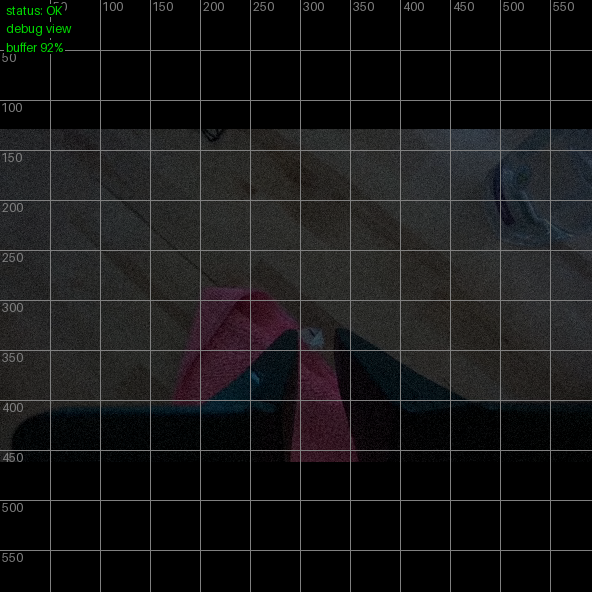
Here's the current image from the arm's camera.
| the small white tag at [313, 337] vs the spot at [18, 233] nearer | The small white tag at [313, 337]. |
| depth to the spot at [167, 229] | 10.5 in. |
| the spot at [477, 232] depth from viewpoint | 10.2 in. |
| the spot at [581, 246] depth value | 10.0 in. |
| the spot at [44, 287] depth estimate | 10.2 in. |
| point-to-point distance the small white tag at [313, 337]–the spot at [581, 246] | 9.7 in. |
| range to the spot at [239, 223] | 10.4 in. |
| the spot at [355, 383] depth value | 3.3 in. |
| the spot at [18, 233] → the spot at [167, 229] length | 5.4 in. |
